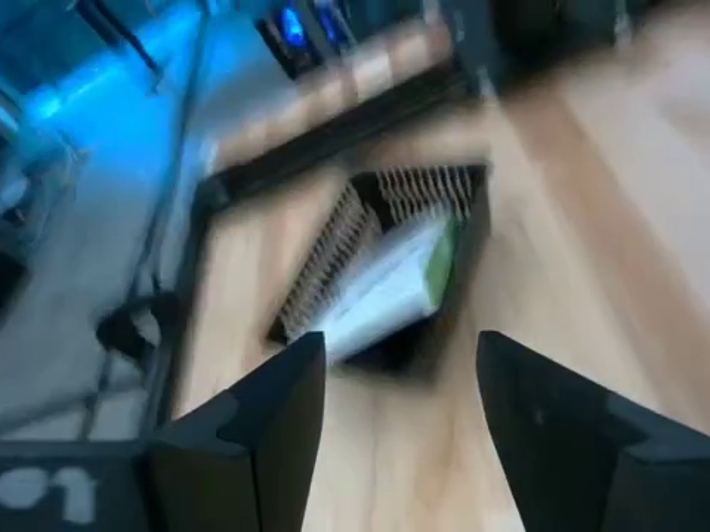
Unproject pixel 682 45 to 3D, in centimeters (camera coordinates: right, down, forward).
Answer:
(24.0, -16.2, 34.5)

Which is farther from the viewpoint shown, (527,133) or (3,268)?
(3,268)

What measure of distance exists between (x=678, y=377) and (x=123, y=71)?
4840 millimetres

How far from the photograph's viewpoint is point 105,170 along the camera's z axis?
10.888 ft

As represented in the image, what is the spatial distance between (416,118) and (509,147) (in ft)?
0.370

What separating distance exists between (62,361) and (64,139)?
2.646 metres

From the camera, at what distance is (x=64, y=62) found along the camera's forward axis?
406.9 cm

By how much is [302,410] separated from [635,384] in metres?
0.211

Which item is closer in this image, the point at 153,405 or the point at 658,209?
the point at 658,209

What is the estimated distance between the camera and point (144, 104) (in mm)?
3770

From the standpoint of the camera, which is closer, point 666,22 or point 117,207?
point 666,22

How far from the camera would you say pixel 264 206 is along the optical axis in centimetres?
49.6

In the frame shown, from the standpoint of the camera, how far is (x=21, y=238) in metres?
3.179

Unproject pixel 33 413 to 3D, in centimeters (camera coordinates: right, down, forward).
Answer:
(-137.1, 62.8, 203.5)

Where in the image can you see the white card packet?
(388, 288)

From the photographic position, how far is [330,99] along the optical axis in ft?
1.785

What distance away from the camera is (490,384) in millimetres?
97

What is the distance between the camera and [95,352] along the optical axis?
2.075 meters

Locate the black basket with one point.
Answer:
(395, 251)
